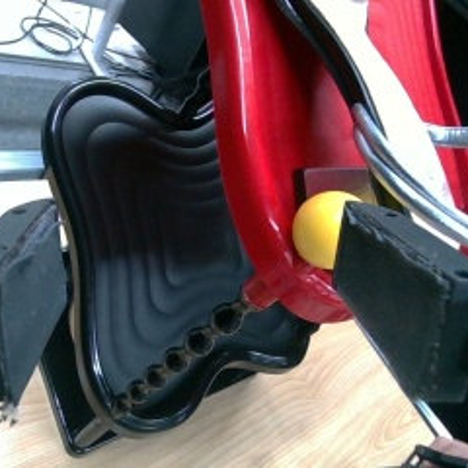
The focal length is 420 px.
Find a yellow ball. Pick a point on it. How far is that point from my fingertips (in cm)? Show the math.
Where the fingertips would meet: at (211, 241), depth ≈ 11.2 cm
Yellow ball: at (314, 229), depth ≈ 16.7 cm
Ahead = object depth − fingertip depth = 16.7 − 11.2 = 5.5 cm
Right of the fingertips ≈ 4.6 cm
Down from the fingertips ≈ -0.4 cm
Total distance = √(ahead² + right² + down²) = √(5.5² + 4.6² + (-0.4)²) = 7.2 cm
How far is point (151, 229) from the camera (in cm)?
38.5
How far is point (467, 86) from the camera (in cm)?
106.6
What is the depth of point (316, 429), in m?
0.54
